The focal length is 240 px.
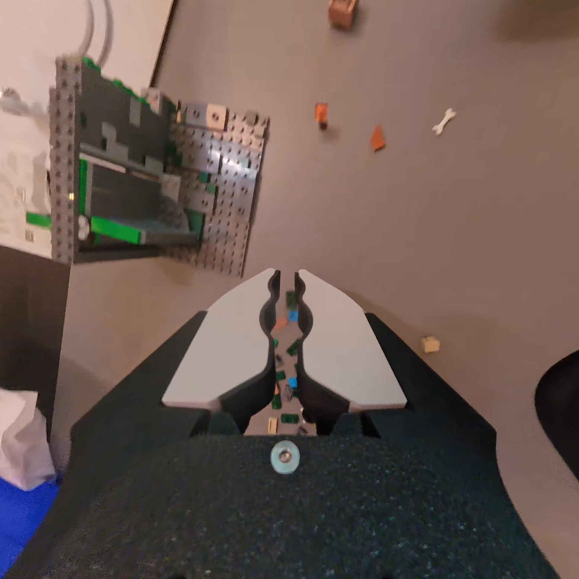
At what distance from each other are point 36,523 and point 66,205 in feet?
1.093

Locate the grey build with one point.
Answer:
(188, 175)

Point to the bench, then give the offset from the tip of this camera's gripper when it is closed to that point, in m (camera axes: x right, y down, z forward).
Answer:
(407, 219), offset (0.090, -0.044, 0.039)

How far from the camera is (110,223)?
144mm

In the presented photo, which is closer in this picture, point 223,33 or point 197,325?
point 197,325

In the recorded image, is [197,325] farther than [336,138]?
No

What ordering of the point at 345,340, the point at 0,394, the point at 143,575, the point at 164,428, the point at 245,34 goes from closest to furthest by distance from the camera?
the point at 143,575, the point at 164,428, the point at 345,340, the point at 245,34, the point at 0,394

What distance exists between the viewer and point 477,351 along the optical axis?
0.627 feet

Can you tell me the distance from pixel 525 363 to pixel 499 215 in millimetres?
115

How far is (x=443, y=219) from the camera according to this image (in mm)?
179

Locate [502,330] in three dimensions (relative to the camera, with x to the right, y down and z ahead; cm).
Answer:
(16.2, 3.1, 18.5)

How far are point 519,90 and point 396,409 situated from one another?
222 mm

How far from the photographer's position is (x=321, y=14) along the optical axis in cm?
16.9

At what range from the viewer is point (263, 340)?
0.267 feet

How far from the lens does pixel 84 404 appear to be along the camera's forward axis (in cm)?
27.5

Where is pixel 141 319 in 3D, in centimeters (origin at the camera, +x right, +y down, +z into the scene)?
(-14.7, 3.0, 24.1)

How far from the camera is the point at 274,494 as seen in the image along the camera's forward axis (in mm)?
44

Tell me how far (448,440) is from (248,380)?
0.051m

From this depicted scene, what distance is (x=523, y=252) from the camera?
0.173 metres
